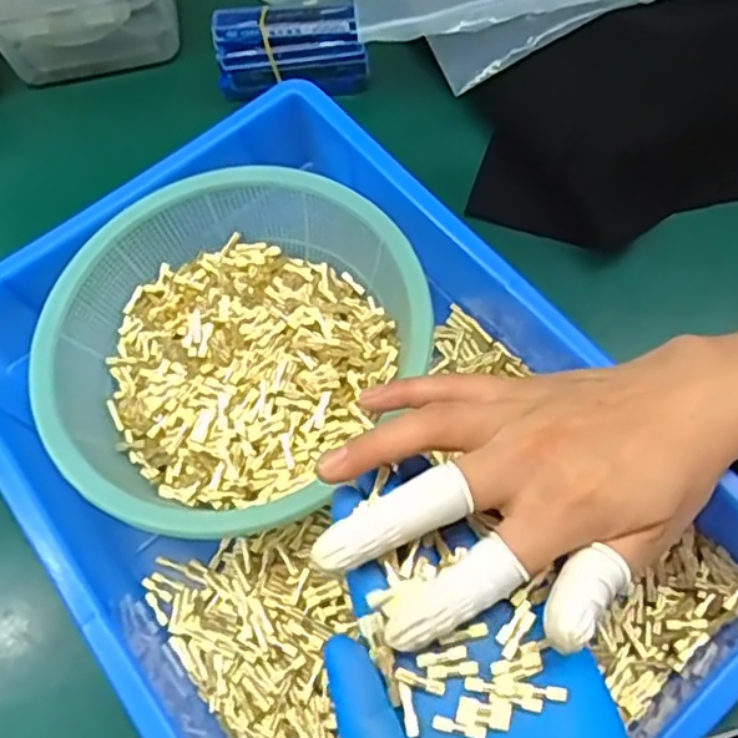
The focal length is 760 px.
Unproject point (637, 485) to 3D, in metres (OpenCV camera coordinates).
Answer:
(0.095, 0.041, 0.269)

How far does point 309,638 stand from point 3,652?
15.1cm

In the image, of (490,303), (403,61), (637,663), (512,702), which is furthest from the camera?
(403,61)

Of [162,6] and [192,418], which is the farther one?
[162,6]

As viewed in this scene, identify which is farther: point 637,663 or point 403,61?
point 403,61

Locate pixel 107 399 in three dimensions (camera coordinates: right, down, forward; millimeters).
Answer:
(-135, 14, 405)

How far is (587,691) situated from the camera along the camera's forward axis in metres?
0.266

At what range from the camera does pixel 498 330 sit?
1.343ft

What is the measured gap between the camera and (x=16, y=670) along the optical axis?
15.03 inches

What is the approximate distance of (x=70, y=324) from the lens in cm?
39.4

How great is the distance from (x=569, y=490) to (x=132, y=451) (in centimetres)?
22.3

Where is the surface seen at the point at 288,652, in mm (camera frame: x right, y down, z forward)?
(-35, 126, 360)

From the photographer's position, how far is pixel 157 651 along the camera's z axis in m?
0.364

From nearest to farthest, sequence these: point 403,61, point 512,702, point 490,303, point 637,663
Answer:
point 512,702
point 637,663
point 490,303
point 403,61

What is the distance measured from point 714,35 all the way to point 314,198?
26.5 centimetres

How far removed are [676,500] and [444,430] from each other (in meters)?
0.086

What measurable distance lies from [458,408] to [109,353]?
214 millimetres

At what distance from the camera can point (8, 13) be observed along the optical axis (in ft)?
1.533

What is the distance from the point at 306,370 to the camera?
37.5cm

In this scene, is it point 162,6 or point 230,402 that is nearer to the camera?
point 230,402

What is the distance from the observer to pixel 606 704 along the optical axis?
26.9cm

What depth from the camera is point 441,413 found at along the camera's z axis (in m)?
0.285

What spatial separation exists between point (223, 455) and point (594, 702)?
0.611ft
